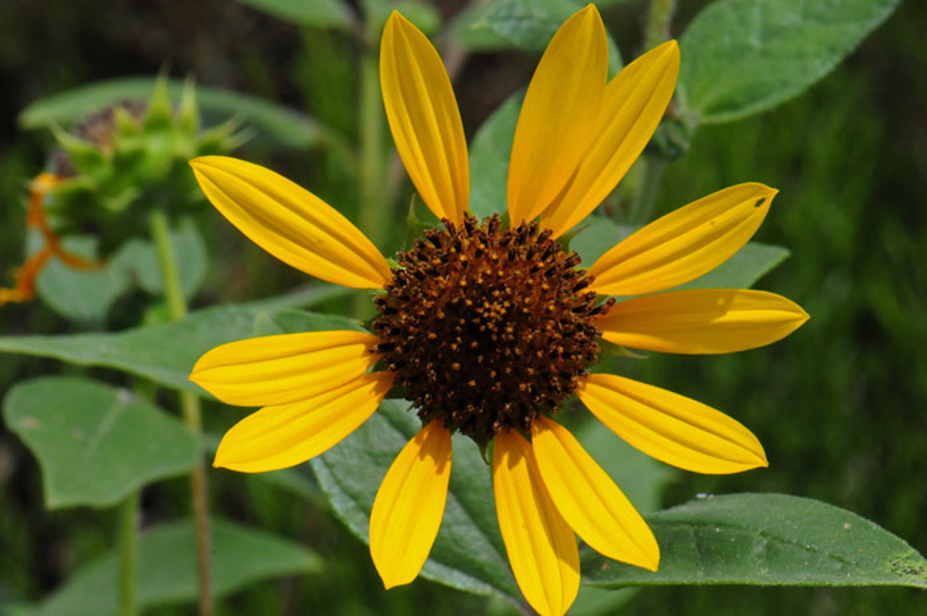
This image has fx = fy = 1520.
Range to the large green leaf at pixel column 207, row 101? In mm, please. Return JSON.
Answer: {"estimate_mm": 246}
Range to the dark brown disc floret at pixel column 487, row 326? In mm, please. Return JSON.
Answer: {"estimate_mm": 151}
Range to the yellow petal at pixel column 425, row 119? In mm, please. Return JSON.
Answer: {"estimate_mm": 149}
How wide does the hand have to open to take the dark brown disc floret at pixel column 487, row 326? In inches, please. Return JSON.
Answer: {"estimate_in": 0.9}
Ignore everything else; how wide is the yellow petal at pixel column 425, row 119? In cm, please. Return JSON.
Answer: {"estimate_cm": 0.7}
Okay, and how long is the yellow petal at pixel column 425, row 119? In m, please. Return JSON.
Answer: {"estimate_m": 0.021}
